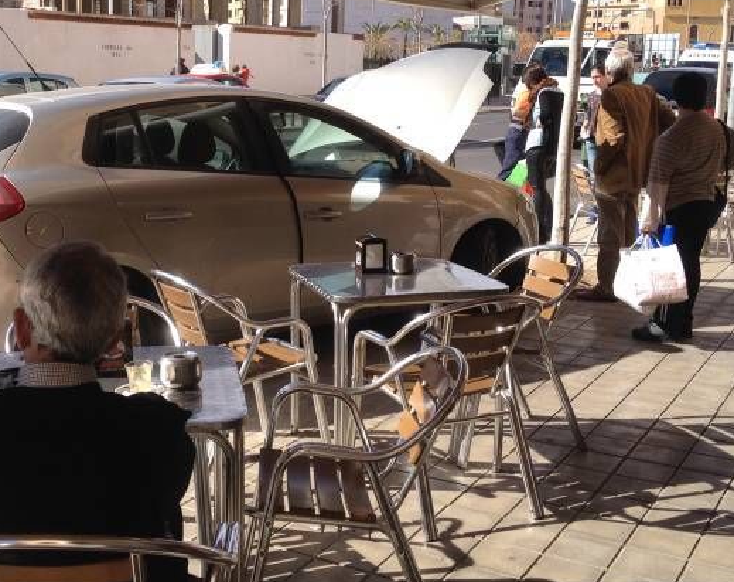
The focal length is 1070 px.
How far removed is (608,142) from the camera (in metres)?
7.87

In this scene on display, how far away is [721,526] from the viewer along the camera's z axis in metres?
4.29

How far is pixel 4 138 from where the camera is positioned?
527 centimetres

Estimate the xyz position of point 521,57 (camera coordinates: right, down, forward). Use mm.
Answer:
(10766, -16344, 75222)

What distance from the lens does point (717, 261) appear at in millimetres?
10402

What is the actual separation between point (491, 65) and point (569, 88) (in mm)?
774

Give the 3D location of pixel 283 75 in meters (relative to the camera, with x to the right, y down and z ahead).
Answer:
(-3.45, -8.90, 43.98)

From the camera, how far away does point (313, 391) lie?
344 cm

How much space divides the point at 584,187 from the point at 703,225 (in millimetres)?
3197

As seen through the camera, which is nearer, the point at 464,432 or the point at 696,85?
the point at 464,432

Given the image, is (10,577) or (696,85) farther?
(696,85)

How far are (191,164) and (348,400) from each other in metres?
2.62

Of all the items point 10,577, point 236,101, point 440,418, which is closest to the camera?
point 10,577

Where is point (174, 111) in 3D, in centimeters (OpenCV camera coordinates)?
(-107, -100, 587)

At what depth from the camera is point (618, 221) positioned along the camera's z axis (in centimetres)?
816

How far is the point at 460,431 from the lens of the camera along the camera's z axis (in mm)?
4995

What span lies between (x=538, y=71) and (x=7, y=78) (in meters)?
11.7

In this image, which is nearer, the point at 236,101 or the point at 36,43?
the point at 236,101

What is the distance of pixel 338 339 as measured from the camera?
179 inches

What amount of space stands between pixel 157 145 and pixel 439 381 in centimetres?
285

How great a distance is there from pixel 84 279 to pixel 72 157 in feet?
10.4

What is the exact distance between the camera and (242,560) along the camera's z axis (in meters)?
3.08

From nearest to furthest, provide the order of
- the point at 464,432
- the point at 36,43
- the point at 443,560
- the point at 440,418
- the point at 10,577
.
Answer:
1. the point at 10,577
2. the point at 440,418
3. the point at 443,560
4. the point at 464,432
5. the point at 36,43
